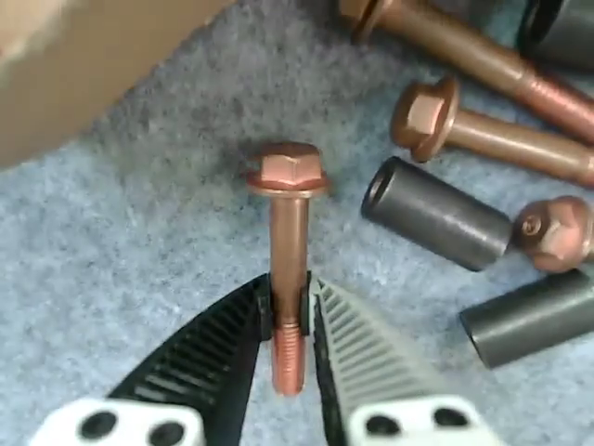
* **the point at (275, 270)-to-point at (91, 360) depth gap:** 2.9 centimeters
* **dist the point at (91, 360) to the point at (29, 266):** 3.7 centimeters
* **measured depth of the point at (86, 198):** 11.5 centimeters
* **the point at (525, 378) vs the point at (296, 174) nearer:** the point at (296, 174)
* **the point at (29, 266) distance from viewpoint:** 12.5 centimeters
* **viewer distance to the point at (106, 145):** 10.9 centimeters
